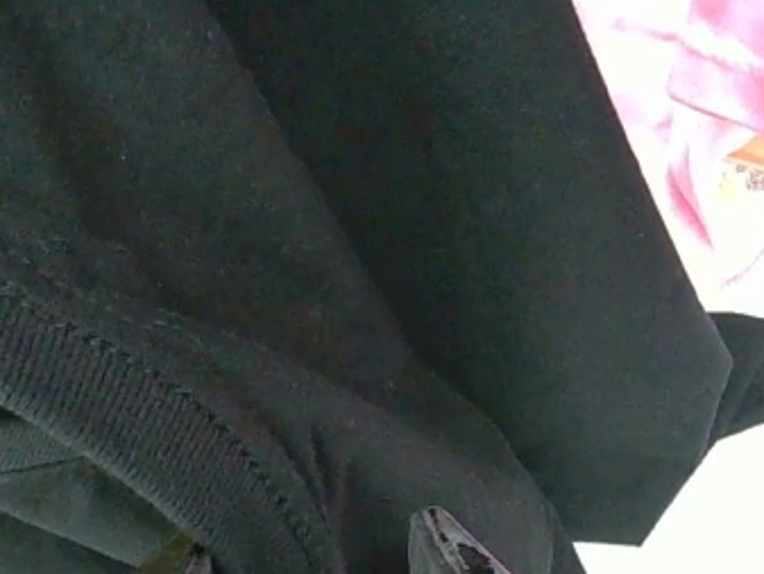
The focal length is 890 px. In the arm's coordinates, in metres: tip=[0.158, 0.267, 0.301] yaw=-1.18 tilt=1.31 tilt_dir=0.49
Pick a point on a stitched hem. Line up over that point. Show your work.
Stitched hem: pixel (159, 434)
Spot straight below the gripper: (321, 532)
Error right in the picture: about -0.004 m
Error up in the picture: about -0.002 m
Picture right, in the arm's axes = (cos(yaw), sin(yaw)) = (cos(-1.18), sin(-1.18)) = (0.381, -0.925)
Picture up, in the arm's axes = (-sin(yaw), cos(yaw)) = (0.925, 0.381)
Move = error right * picture right + error up * picture up = -0.004 * (0.381, -0.925) + (-0.002) * (0.925, 0.381) = (-0.003, 0.003) m
New position = tip + move = (0.158, 0.267) + (-0.003, 0.003) = (0.155, 0.270) m
Distance to move = sqrt((-0.003)^2 + 0.003^2) = 0.004 m
Lined up before the move (within 0.02 m)? 0.004 < 0.02, so yes
